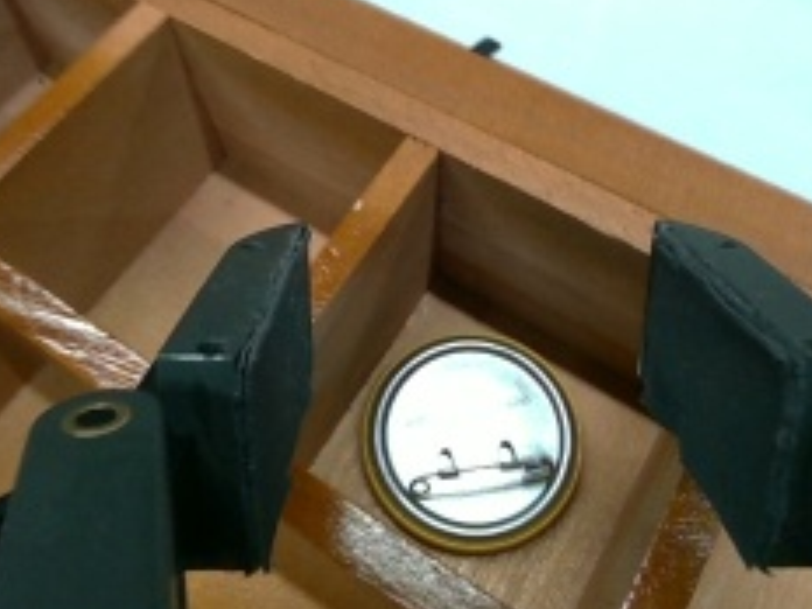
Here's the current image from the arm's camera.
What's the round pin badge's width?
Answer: 4.1 cm
